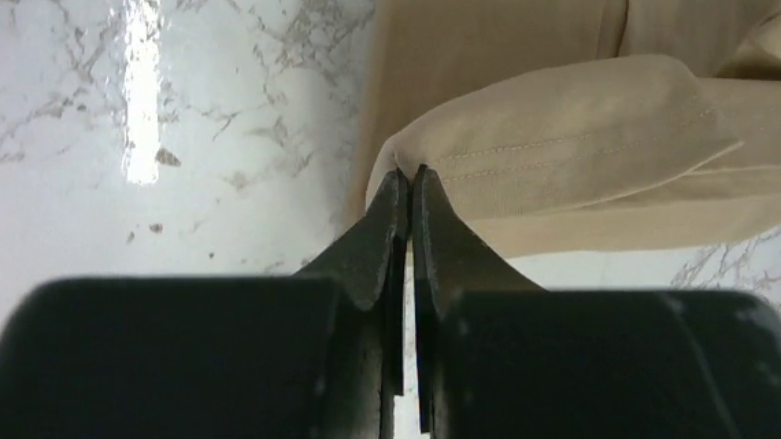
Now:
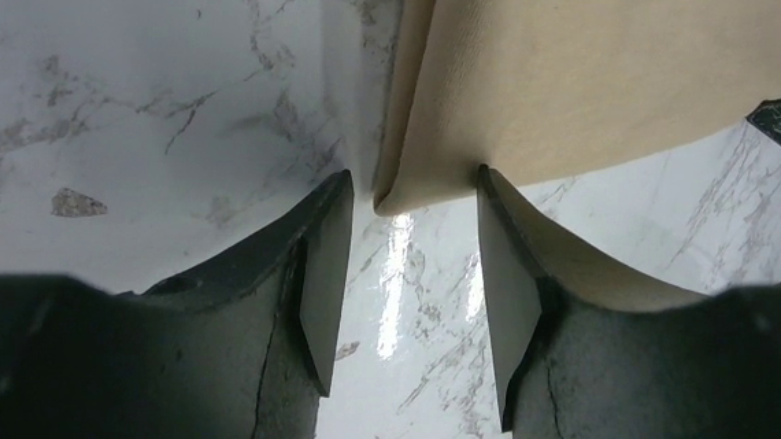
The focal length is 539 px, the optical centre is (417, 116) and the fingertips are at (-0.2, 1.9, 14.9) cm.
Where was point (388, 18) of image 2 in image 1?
[345, 84]
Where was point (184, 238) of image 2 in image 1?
[217, 191]
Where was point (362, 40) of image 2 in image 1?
[328, 95]
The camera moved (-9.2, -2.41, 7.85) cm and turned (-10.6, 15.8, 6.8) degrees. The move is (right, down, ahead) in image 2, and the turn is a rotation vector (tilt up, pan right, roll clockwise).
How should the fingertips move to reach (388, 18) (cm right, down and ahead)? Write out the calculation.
In image 1: (345, 84)
Lens distortion: small
Without the rotation = (345, 84) rotated by (10.6, -15.8, -6.8) degrees = (169, -6)
Disparity in x = 169 - 388 = -219 px
Pixels from centre = 169 - 417 = -248 px
Depth = (focal length * move right - pixels from centre * move ahead) / disparity = (539 * (-9.2) - (-248) * 7.85) / (-219) = (-4958.8 - (-1946.8)) / (-219) = -3012 / (-219) = 13.8 cm
Right of the camera = (x - centre x) * depth / focal length = (388 - 417) * 13.8 / 539 = -0.7 cm
Down from the camera = (y - centre y) * depth / focal length = (18 - 116) * 13.8 / 539 = -2.5 cm
From the fingertips = (right, down, depth) - fingertips = (-0.7, -2.5, 13.8) - (-0.2, 1.9, 14.9) = (-0.5, -4.4, -1.1) cm
Between the fingers? no
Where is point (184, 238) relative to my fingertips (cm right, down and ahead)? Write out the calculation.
In image 1: (217, 191)
Lens distortion: small
Without the rotation = (217, 191) rotated by (10.6, -15.8, -6.8) degrees = (34, 130)
Disparity in x = 34 - 184 = -150 px
Pixels from centre = 34 - 417 = -383 px
Depth = (focal length * move right - pixels from centre * move ahead) / disparity = (539 * (-9.2) - (-383) * 7.85) / (-150) = (-4958.8 - (-3006.55)) / (-150) = -1952.25 / (-150) = 13.0 cm
Right of the camera = (x - centre x) * depth / focal length = (184 - 417) * 13.0 / 539 = -5.6 cm
Down from the camera = (y - centre y) * depth / focal length = (238 - 116) * 13.0 / 539 = 2.9 cm
From the fingertips = (right, down, depth) - fingertips = (-5.6, 2.9, 13.0) - (-0.2, 1.9, 14.9) = (-5.4, 1.0, -1.9) cm
Between the fingers? no
